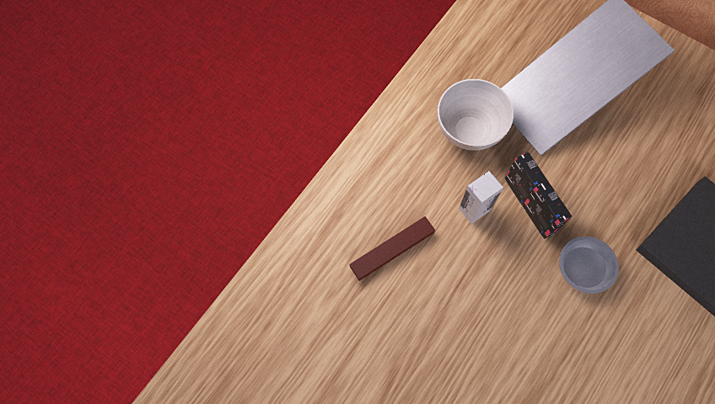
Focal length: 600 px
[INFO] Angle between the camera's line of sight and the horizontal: 70°
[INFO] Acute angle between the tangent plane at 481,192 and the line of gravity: 89°
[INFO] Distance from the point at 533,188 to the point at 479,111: 18.1 centimetres
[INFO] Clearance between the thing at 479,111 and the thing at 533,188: 4.2 centimetres
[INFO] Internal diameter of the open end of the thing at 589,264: 7.7 centimetres
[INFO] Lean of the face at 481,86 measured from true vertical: 10°
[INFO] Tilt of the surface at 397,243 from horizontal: 0°
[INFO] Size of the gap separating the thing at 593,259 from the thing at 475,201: 12.0 centimetres
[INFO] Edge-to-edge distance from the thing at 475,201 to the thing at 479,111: 5.6 centimetres
